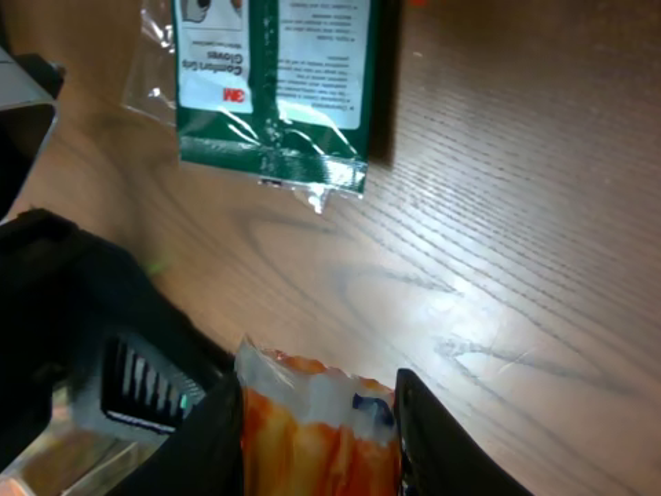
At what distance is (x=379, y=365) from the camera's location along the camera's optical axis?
355mm

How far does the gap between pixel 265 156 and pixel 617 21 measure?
19.3 centimetres

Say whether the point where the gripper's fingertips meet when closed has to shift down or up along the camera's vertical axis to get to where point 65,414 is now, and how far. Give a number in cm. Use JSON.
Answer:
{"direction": "down", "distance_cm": 2.0}

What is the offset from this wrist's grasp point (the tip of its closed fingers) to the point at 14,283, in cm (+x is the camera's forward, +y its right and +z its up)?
(3.6, -9.2, 2.4)

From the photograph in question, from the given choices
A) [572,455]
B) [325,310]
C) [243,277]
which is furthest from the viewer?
[243,277]

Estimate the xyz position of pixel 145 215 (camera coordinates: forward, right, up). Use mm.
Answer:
(443, -187, 33)

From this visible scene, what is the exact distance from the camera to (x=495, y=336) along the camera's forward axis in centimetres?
29.2

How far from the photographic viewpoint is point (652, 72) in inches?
7.91

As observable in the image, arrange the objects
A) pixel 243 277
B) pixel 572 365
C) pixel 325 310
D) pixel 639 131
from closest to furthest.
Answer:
1. pixel 639 131
2. pixel 572 365
3. pixel 325 310
4. pixel 243 277

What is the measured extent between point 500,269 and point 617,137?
93 mm

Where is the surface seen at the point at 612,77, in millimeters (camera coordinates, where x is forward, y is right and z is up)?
(209, 129, 78)

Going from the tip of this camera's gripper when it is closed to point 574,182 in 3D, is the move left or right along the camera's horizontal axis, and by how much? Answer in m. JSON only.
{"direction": "right", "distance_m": 0.129}

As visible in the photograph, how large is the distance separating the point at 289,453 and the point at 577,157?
0.704ft

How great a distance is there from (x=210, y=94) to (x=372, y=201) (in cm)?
12.7

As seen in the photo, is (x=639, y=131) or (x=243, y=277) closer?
(x=639, y=131)

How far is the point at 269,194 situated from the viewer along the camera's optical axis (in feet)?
1.137

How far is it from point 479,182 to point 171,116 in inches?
9.53

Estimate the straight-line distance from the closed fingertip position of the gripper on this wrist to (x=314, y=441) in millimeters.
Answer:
14

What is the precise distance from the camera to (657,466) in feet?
0.882

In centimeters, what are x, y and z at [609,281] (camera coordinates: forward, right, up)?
(24.3, 14.8, -1.8)

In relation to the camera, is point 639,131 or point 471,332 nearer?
point 639,131

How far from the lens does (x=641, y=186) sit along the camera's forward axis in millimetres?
219

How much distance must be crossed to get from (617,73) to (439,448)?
0.700ft

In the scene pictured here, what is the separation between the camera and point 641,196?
0.724 feet

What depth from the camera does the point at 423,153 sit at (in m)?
0.269

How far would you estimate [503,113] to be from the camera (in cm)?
23.8
